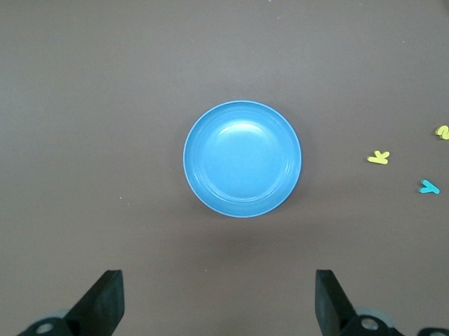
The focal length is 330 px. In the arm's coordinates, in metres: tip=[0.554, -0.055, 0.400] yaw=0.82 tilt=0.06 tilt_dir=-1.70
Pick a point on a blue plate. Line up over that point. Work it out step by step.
Blue plate: pixel (242, 154)
Going straight down, the gripper lands at: (245, 162)
Offset right in the picture ≈ -0.005 m
Offset up in the picture ≈ 0.013 m
Picture right, in the arm's axes = (cos(yaw), sin(yaw)) = (cos(0.82), sin(0.82)) = (0.682, 0.731)
Picture up, in the arm's axes = (-sin(yaw), cos(yaw)) = (-0.731, 0.682)
Move = offset right · picture right + offset up · picture up = -0.005 · (0.682, 0.731) + 0.013 · (-0.731, 0.682) = (-0.013, 0.005) m
Goal = tip + move = (0.554, -0.055) + (-0.013, 0.005) = (0.541, -0.050) m
Distance to move = √((-0.013)² + 0.005²) = 0.014 m
Lined up before moving (within 0.02 m)? 0.014 < 0.02, so yes
